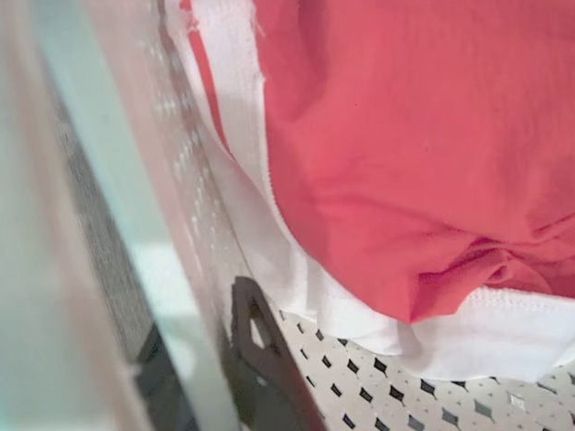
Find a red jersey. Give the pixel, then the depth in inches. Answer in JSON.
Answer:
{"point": [469, 128], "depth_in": 5.2}
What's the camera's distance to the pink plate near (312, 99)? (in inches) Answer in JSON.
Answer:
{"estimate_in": null}
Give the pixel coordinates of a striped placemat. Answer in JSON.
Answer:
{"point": null}
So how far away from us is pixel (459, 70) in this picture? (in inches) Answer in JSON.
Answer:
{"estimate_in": 5.1}
